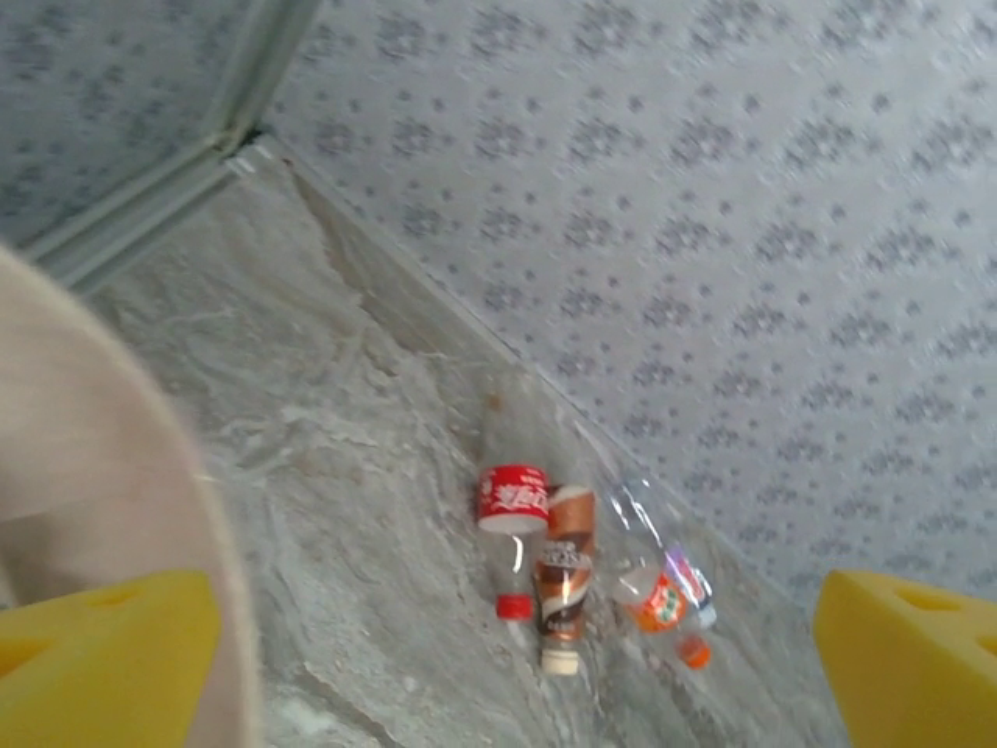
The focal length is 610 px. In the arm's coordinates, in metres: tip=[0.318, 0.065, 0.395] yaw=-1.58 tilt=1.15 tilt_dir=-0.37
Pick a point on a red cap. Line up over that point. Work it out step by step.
Red cap: at (510, 606)
Where the gripper would land: (102, 718)
Error right in the picture ~ 0.266 m
Error up in the picture ~ 0.091 m
Picture right, in the arm's axes = (cos(yaw), sin(yaw)) = (cos(-1.58), sin(-1.58)) = (-0.009, -1.000)
Picture up, in the arm's axes = (-sin(yaw), cos(yaw)) = (1.000, -0.009)
Move = error right * picture right + error up * picture up = 0.266 * (-0.009, -1.000) + 0.091 * (1.000, -0.009) = (0.089, -0.267) m
Target = tip + move = (0.318, 0.065) + (0.089, -0.267) = (0.407, -0.202) m
Length of the move = sqrt(0.089**2 + (-0.267)**2) = 0.281 m
Lined up already (within 0.02 m)? 0.281 >= 0.02, so no
